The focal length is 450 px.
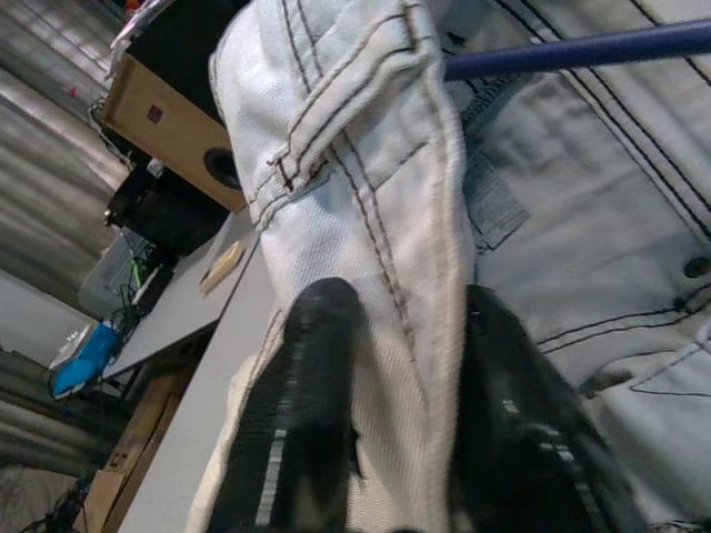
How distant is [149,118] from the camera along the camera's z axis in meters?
0.88

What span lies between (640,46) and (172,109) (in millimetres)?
921

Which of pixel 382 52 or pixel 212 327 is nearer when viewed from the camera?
pixel 382 52

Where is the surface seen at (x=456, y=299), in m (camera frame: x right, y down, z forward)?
(0.017, 0.005, 0.077)

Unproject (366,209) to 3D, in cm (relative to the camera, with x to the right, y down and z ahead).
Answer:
(0.2, -1.4, 10.7)

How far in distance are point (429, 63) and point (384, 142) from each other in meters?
0.02

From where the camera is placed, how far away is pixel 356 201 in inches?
4.33

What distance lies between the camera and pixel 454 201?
87mm

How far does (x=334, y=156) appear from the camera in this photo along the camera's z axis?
0.372ft

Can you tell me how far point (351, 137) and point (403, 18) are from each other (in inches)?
1.12

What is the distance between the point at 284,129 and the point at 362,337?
0.06 m

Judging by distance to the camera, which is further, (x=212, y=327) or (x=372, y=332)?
(x=212, y=327)

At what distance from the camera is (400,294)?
0.10 metres

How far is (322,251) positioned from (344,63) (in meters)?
0.04

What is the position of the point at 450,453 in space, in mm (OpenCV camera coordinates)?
(14, 29, 69)

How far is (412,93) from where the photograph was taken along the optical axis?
0.305ft

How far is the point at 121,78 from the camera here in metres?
0.84

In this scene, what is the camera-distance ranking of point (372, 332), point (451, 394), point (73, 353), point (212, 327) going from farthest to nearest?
point (73, 353) → point (212, 327) → point (372, 332) → point (451, 394)

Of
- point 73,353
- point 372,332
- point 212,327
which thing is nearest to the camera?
point 372,332

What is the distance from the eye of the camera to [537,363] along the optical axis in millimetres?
64

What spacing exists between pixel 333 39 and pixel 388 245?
0.05 metres

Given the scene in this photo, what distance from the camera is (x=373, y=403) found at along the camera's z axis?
0.09m
